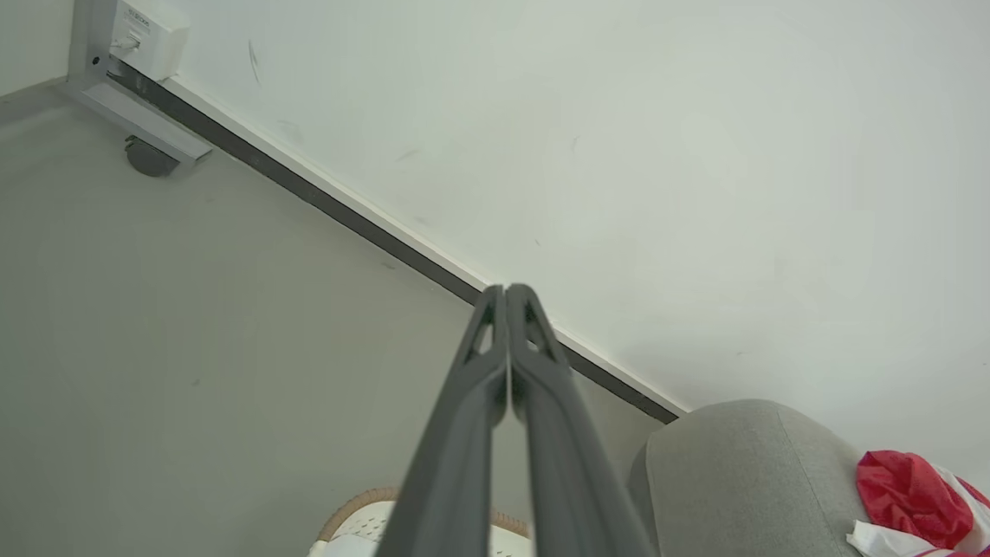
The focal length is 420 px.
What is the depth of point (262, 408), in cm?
50.7
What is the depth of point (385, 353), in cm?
66.4
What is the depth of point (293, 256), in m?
0.672
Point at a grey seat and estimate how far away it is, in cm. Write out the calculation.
Position in the image: (741, 482)
Edge pixels: (630, 478), (854, 478)
Size in pixels = 854 - 630 = 224 px
True size ≈ 30.3 cm
Distance = focal length × true size / size in pixels = 420 × 30.3 / 224 = 56.8 cm
